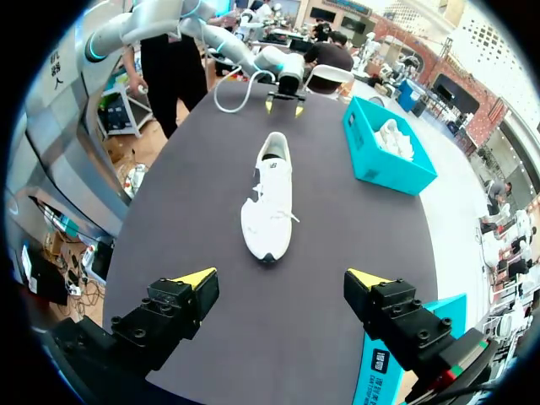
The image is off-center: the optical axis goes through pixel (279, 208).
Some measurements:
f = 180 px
how far is the shoe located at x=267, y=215 from the camera along each axis (x forward, y left, z up)? give three numbers in inches.
13.3, 1.2, -0.6

Relative to the camera, what is the 3D location of the shoebox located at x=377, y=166? Give three values in inches along the axes x forward, y left, z up.
18.5, -11.2, 4.8

